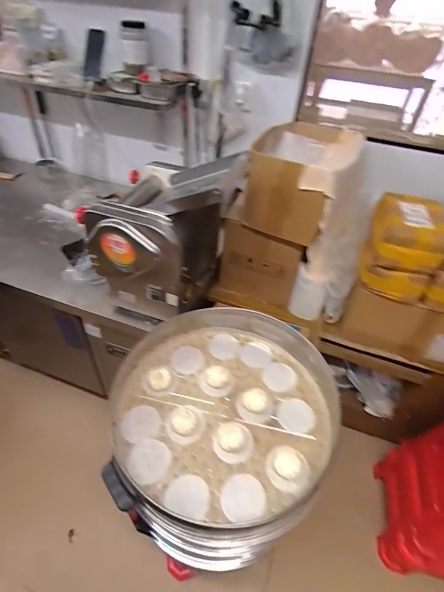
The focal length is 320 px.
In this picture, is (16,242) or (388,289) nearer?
(388,289)

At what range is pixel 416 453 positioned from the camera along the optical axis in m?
1.19

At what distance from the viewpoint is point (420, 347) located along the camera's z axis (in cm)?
111.3

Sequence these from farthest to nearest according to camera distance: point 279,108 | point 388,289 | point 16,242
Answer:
point 16,242 → point 279,108 → point 388,289

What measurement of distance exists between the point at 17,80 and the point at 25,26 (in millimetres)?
195

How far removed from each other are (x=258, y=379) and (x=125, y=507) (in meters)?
0.41

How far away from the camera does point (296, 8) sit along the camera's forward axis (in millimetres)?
922

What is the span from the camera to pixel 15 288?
42.12 inches

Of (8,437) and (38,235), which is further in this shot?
(8,437)

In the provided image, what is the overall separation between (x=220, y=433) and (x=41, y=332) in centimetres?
119.9

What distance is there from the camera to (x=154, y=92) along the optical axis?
3.624 ft

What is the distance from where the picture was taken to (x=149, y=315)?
98.6cm

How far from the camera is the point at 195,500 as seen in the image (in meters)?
0.64

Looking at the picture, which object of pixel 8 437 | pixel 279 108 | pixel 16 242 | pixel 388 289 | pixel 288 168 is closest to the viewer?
pixel 288 168

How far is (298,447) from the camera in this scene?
721 mm

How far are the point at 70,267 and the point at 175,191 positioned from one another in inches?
17.03

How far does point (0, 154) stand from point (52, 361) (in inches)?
45.39

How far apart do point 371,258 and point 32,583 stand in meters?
1.59

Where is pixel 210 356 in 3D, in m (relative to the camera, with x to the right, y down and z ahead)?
(-0.031, 0.165, 0.891)

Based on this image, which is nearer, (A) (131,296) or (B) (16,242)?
(A) (131,296)

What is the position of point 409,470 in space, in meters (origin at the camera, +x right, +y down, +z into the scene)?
(0.693, 0.643, 1.200)

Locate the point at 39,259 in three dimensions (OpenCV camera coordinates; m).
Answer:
(-0.680, -0.135, 1.210)

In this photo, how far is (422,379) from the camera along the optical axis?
1.23m
